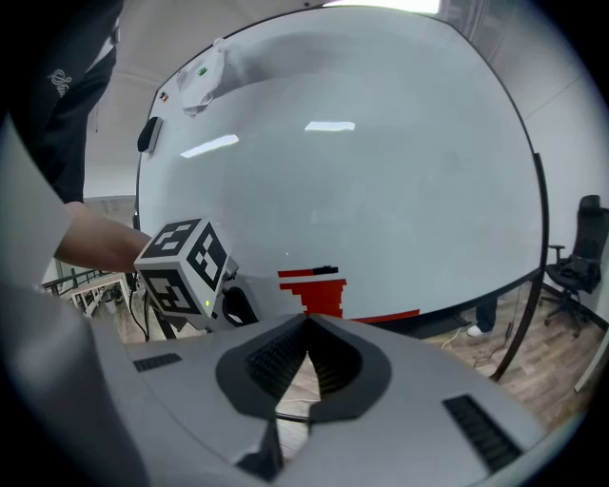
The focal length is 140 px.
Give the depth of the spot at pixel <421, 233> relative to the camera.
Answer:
roughly 0.184 m
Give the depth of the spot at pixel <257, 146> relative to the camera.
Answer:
roughly 0.211 m
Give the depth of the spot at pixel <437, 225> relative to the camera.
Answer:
roughly 0.177 m
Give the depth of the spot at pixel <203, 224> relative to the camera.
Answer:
roughly 0.124 m
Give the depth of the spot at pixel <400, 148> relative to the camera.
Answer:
roughly 0.174 m
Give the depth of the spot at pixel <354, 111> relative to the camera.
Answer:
roughly 0.177 m
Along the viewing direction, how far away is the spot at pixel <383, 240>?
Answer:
roughly 0.196 m
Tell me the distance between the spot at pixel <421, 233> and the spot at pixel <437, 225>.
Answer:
roughly 0.032 m
